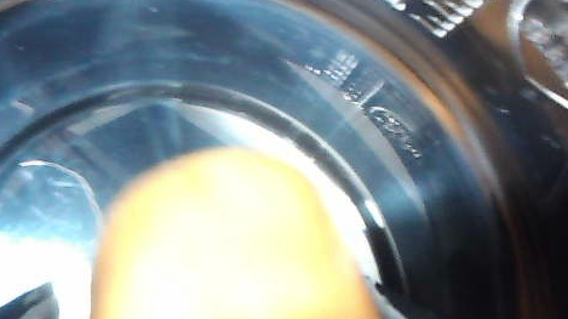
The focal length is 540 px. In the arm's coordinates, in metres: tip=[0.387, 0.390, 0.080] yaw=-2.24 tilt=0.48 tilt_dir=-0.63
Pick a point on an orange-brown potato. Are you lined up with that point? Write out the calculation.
Orange-brown potato: at (230, 307)
Spot straight below the gripper: (208, 290)
Offset right in the image ~ 0.004 m
Offset up in the image ~ 0.002 m
Image right, in the arm's axes = (cos(yaw), sin(yaw)) = (cos(-2.24), sin(-2.24)) = (-0.620, -0.784)
Image up, in the arm's axes = (-sin(yaw), cos(yaw)) = (0.784, -0.620)
Move = offset right * image right + offset up * image up = 0.004 * (-0.620, -0.784) + 0.002 * (0.784, -0.620) = (-0.001, -0.004) m
New position = tip + move = (0.387, 0.390) + (-0.001, -0.004) = (0.386, 0.386) m
Length of the move = sqrt((-0.001)**2 + (-0.004)**2) = 0.004 m
Lined up (within 0.02 m)? 0.004 < 0.02, so yes
